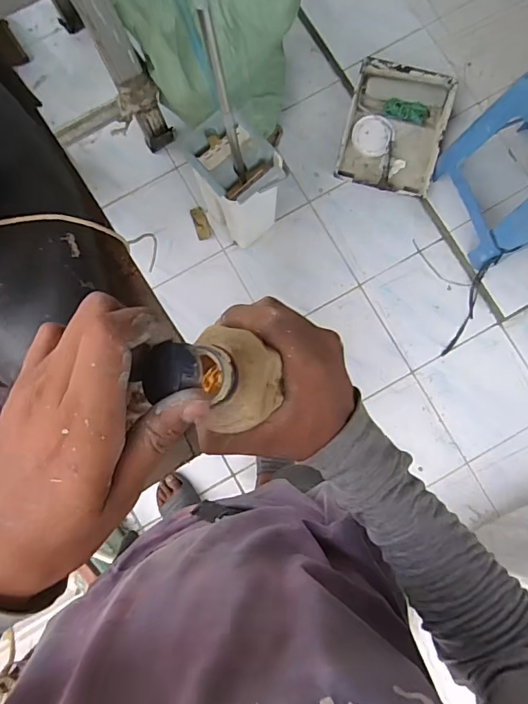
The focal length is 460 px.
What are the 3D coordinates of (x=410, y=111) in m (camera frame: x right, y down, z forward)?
(0.441, -0.721, 1.394)

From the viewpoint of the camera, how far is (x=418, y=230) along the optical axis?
139.8cm

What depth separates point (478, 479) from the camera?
4.330 ft

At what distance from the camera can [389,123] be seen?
4.576 feet

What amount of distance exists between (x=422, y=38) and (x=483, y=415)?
117.7 cm

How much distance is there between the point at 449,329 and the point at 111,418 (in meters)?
1.335

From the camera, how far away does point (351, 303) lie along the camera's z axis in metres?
1.395

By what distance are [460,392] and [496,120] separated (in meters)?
0.716

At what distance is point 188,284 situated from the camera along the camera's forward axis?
4.705 feet

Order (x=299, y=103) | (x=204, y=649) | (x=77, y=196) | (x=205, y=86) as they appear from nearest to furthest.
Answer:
(x=204, y=649) < (x=77, y=196) < (x=205, y=86) < (x=299, y=103)

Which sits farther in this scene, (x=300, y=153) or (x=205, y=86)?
(x=300, y=153)

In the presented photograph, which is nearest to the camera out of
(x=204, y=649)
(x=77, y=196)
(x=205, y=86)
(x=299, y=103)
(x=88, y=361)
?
(x=88, y=361)

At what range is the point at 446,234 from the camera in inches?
54.24

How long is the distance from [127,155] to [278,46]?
1.785ft

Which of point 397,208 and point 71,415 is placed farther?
point 397,208

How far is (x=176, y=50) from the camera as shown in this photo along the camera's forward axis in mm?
1151

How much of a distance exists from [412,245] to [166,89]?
823 millimetres

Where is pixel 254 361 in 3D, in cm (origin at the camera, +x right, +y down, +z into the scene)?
(-0.5, 0.5, 25.0)

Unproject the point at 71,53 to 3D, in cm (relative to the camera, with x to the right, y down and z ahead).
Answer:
(-64.2, -99.2, 154.5)

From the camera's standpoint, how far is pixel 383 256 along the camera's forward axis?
4.722ft

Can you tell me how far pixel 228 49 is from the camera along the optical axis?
3.785 feet

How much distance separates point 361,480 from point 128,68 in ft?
3.977
